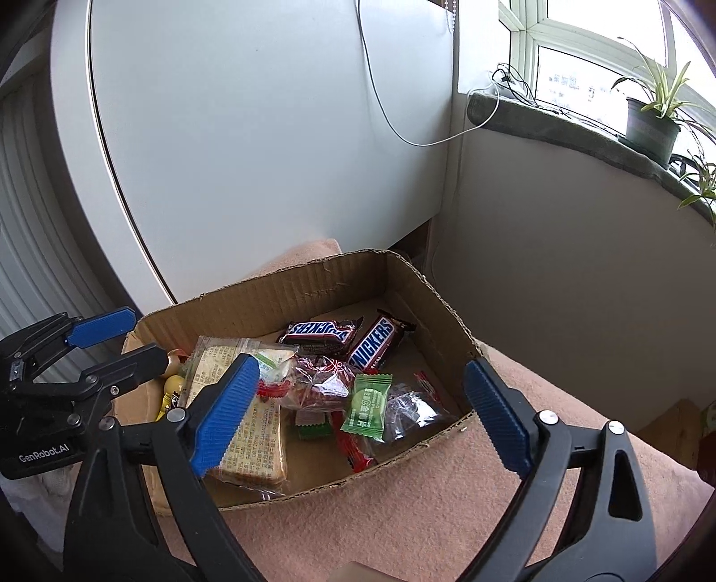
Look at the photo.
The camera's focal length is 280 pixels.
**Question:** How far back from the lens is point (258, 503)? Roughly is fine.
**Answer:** 10 cm.

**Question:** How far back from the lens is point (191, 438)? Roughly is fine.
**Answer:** 6 cm.

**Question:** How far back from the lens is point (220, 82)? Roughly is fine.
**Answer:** 19 cm.

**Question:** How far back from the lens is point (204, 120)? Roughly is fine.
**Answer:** 20 cm.

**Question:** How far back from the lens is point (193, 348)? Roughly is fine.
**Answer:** 23 cm.

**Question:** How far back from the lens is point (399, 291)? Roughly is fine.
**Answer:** 26 cm.

